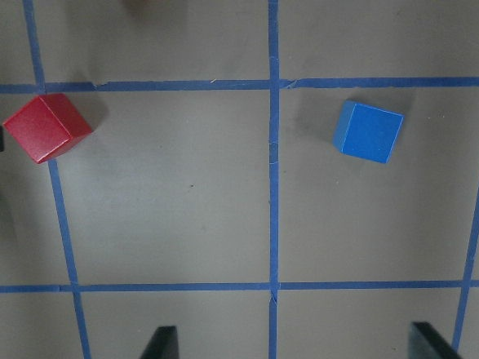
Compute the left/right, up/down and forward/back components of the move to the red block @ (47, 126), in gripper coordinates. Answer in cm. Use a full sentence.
The hand-frame displacement from the fingertips to the red block @ (47, 126) is 21.7 centimetres to the left, 10.1 centimetres up and 21.2 centimetres forward.

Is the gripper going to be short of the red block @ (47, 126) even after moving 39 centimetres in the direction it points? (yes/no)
no

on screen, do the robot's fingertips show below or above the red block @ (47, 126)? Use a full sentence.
The robot's fingertips appear below the red block @ (47, 126) in the photo.

